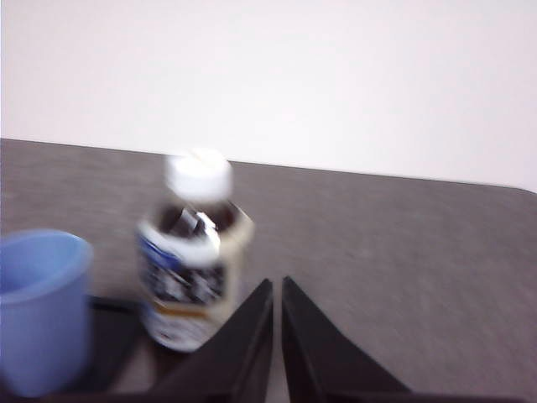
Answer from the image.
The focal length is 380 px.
The z-distance from the camera to the dark tea bottle is 19.3 cm.
The breadth of the dark tea bottle is about 5.8 cm.
The object referred to as the dark tea bottle is roughly 11.5 cm long.
